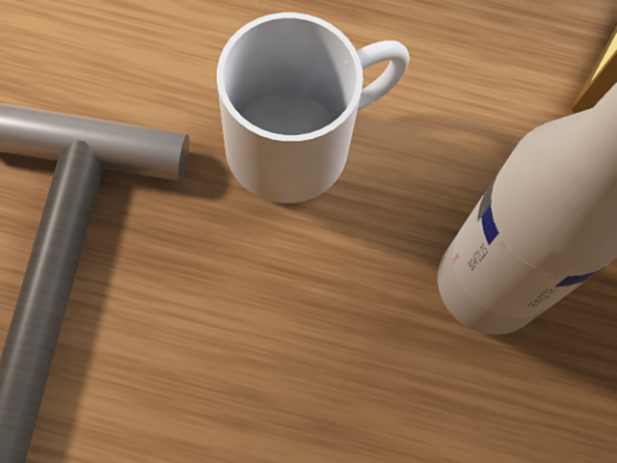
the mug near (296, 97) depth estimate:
48 centimetres
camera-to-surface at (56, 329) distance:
41 centimetres
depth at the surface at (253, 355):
43 centimetres
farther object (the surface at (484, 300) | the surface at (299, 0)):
The surface at (299, 0)
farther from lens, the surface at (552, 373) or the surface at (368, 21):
The surface at (368, 21)
